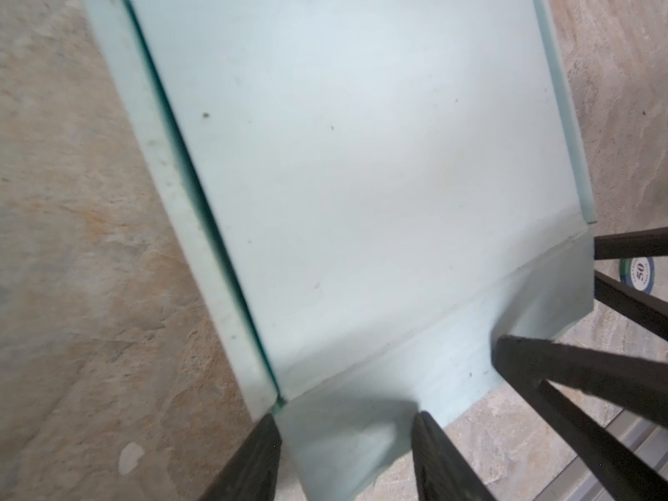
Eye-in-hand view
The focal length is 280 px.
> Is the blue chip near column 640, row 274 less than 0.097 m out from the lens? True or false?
false
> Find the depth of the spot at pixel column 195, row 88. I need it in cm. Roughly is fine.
~7 cm
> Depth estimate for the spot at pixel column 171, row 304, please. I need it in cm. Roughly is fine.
~10 cm
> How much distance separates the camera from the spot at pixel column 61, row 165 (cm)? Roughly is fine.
~9 cm
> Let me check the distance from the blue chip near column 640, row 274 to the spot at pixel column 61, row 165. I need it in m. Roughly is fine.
~0.33 m
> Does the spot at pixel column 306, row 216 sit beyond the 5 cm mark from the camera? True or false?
true
